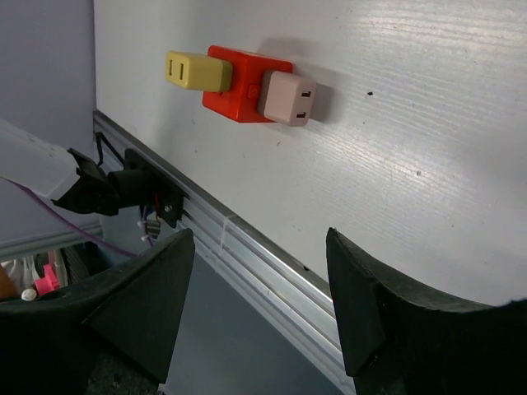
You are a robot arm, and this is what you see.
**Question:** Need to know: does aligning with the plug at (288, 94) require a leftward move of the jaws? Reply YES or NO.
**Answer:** NO

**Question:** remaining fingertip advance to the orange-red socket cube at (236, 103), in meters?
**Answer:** 0.166 m along the approach axis.

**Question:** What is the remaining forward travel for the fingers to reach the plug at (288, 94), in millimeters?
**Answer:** 155 mm.

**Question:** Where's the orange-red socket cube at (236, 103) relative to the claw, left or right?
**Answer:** For the orange-red socket cube at (236, 103), it's left.

